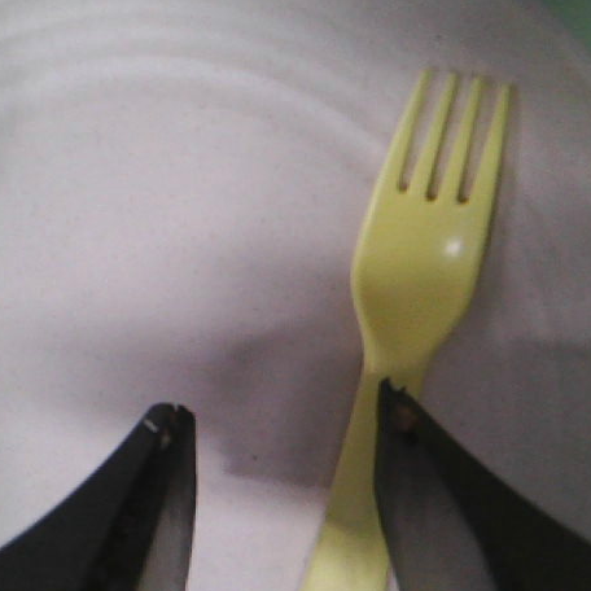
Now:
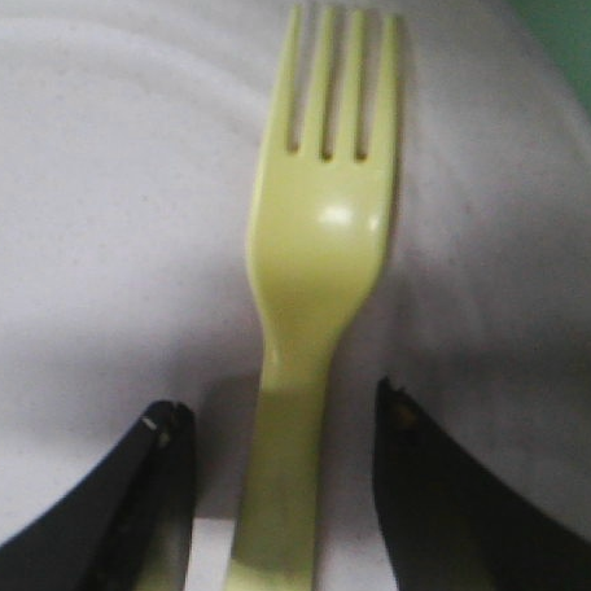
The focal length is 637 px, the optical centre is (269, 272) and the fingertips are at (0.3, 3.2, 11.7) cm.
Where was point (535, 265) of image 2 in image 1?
out of view
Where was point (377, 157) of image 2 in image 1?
[477, 201]
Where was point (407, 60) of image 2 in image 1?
[514, 122]
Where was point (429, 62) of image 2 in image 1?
[534, 126]
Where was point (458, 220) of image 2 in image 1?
[543, 259]
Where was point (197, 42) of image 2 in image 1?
[325, 91]
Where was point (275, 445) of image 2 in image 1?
[366, 440]
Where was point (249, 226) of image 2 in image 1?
[357, 250]
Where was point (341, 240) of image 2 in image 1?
[439, 267]
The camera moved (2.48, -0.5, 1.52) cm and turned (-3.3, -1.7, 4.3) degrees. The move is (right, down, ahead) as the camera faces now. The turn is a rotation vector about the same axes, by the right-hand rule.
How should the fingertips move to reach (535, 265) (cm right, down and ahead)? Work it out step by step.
Same point in image 1: out of view, so can't triangulate
Depth ~ 10.4 cm
Right of the camera = (x - centre x) * depth / focal length = (535 - 269) * 10.4 / 637 = 4.3 cm
Down from the camera = (y - centre y) * depth / focal length = (265 - 272) * 10.4 / 637 = -0.1 cm
Offset = (right, down, depth) - fingertips = (4.3, -0.1, 10.4) - (0.3, 3.2, 11.7) = (4.0, -3.3, -1.3) cm
If I closed now, would that point be between the fingertips? no
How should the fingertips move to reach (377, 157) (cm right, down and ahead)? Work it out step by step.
Same point in image 1: (477, 201)
Lens distortion: small
With the camera's turn undone = (477, 201) rotated by (3.3, 1.7, -4.3) degrees = (493, 146)
Shift in x = 493 - 377 = 116 px
Pixels from centre = 493 - 269 = 224 px
Depth = (focal length * move right - pixels from centre * move ahead) / shift = (637 * 2.48 - 224 * 1.52) / 116 = (1579.76 - 340.48) / 116 = 1239.28 / 116 = 10.7 cm
Right of the camera = (x - centre x) * depth / focal length = (377 - 269) * 10.7 / 637 = 1.8 cm
Down from the camera = (y - centre y) * depth / focal length = (157 - 272) * 10.7 / 637 = -1.9 cm
Offset = (right, down, depth) - fingertips = (1.8, -1.9, 10.7) - (0.3, 3.2, 11.7) = (1.5, -5.1, -1.0) cm
If I closed now, would that point be between the fingertips? no
